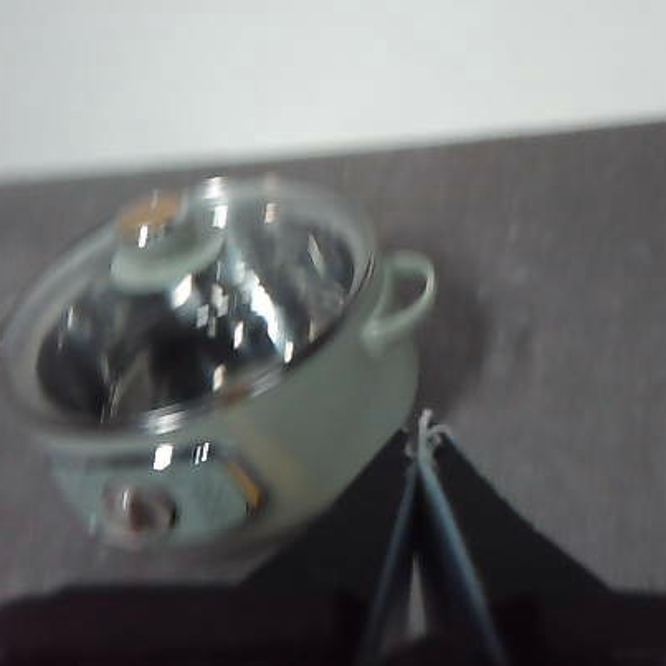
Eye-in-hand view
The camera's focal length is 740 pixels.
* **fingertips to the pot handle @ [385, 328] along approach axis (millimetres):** 275
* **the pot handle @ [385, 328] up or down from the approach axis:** down
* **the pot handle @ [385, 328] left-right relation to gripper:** left
